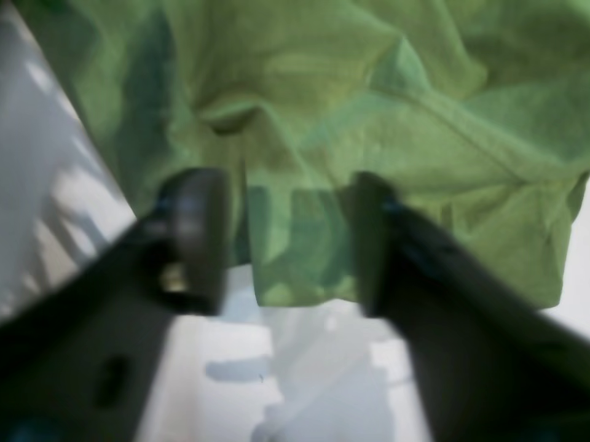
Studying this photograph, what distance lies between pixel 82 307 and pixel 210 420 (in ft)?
0.747

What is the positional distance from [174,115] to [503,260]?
205 millimetres

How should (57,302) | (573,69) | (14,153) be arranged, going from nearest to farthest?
(57,302), (573,69), (14,153)

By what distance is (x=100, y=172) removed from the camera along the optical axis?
212mm

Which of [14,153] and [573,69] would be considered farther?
[14,153]

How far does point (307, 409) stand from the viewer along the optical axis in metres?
0.233

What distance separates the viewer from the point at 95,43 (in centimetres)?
19.0

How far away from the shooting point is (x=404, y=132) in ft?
0.551

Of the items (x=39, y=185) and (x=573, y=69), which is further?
(x=39, y=185)

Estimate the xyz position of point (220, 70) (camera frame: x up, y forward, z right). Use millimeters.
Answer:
(81, 180, -40)

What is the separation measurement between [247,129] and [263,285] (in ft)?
0.292

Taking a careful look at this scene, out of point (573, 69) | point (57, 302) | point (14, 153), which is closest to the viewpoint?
point (57, 302)

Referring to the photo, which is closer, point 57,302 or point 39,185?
point 57,302

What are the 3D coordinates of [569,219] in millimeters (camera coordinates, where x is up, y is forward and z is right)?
(1, 182, 146)

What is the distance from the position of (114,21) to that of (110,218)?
0.386 feet

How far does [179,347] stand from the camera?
0.235 meters

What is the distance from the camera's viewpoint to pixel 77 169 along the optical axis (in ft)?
0.701

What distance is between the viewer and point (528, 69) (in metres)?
0.161

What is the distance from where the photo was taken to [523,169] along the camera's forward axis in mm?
161

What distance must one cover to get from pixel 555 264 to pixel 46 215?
1.037 feet

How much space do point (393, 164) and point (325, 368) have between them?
0.141 metres

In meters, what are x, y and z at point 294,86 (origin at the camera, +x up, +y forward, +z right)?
(0.073, 0.183, -0.001)

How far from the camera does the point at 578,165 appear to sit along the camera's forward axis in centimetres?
14.9
